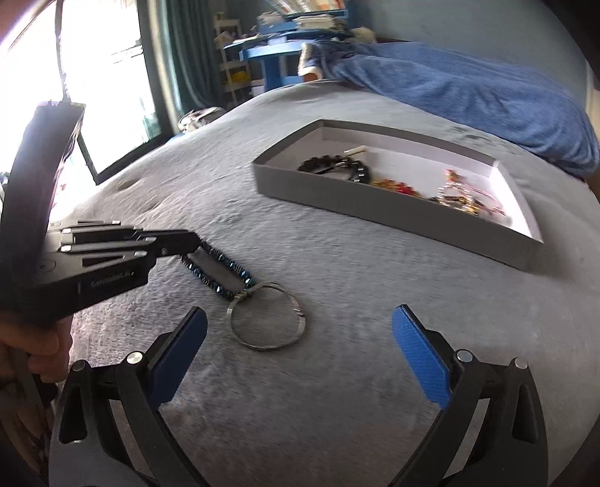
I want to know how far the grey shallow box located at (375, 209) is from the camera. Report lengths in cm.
18.4 centimeters

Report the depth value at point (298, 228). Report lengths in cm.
19.7 centimeters

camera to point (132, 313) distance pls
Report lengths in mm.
139 millimeters

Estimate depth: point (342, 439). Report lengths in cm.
8.3 centimeters

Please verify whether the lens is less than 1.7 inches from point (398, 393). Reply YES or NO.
NO

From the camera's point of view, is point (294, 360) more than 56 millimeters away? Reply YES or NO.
YES

